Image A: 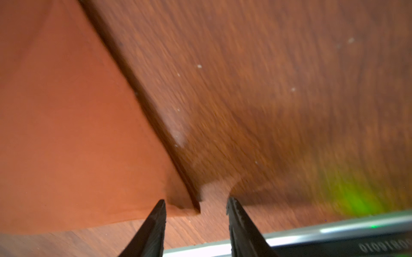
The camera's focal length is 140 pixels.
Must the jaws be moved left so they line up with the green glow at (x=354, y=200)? No.
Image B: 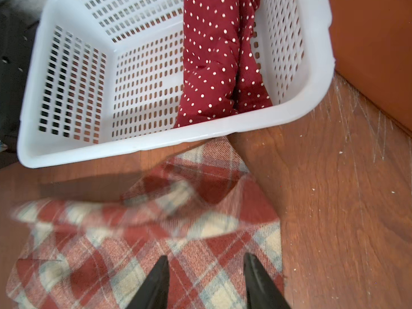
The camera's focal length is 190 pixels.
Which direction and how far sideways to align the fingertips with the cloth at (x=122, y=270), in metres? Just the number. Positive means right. -0.13
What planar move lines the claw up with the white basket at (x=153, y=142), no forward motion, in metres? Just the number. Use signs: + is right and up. [-0.06, 0.02]
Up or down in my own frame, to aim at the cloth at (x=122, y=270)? down
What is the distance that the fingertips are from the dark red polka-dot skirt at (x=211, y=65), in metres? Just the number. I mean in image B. 0.20
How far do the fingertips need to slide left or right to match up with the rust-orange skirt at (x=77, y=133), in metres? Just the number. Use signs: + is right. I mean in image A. -0.08
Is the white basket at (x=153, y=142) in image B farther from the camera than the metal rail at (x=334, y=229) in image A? Yes.
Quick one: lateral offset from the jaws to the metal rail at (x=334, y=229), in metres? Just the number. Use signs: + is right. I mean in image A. 0.08
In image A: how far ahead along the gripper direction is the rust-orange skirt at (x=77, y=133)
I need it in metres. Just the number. 0.02
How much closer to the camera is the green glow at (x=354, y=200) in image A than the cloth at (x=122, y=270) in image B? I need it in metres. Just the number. 0.19
